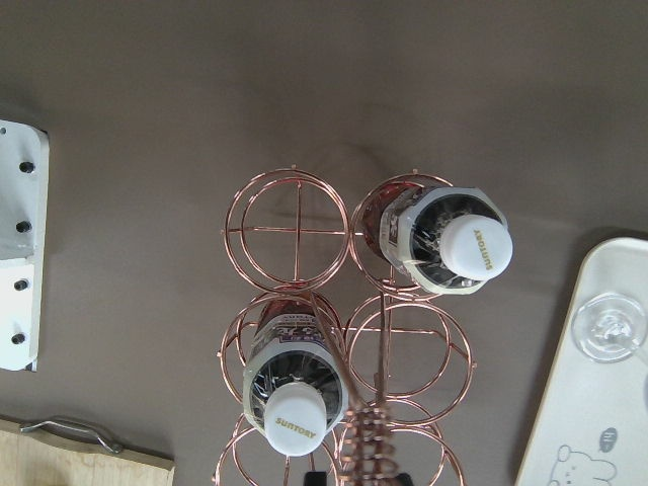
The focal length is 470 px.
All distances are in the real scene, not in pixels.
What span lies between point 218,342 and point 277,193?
0.523 feet

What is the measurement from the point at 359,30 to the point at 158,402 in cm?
40.6

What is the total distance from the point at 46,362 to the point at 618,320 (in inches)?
21.96

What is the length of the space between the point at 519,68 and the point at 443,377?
0.282 m

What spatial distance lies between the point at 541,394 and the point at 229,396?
30.0 cm

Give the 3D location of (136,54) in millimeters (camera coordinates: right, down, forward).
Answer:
(-170, -174, 426)

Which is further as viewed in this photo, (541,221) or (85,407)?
(85,407)

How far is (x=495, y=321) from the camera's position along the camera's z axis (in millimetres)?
431

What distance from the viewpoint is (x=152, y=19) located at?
419mm

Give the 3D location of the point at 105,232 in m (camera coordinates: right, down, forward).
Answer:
(-0.213, -0.013, 0.458)

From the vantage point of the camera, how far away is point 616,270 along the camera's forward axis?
1.339 ft

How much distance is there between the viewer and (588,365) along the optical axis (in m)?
0.425

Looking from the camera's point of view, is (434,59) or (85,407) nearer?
(434,59)

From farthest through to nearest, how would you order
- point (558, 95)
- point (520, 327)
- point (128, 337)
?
1. point (128, 337)
2. point (520, 327)
3. point (558, 95)

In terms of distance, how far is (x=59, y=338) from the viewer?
48.3 centimetres

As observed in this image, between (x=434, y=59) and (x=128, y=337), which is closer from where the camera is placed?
(x=434, y=59)

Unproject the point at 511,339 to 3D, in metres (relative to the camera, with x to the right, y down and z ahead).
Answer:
(0.172, 0.086, 0.433)

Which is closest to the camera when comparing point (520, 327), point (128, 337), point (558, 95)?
point (558, 95)

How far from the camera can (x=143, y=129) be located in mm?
437

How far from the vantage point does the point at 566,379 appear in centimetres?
43.0

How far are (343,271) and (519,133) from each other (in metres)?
0.195

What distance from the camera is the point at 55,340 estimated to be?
1.588 ft

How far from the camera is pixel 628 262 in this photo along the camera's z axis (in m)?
0.406
